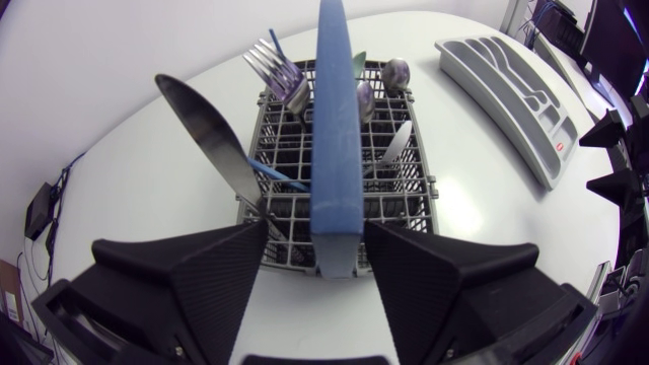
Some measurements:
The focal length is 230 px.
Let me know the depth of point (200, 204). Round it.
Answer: 0.30 m.
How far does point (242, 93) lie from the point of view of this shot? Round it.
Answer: 0.41 m.
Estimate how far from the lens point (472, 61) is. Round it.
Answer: 0.37 m.
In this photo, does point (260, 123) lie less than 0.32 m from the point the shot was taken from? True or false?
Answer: True.
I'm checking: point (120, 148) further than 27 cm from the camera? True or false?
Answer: True.
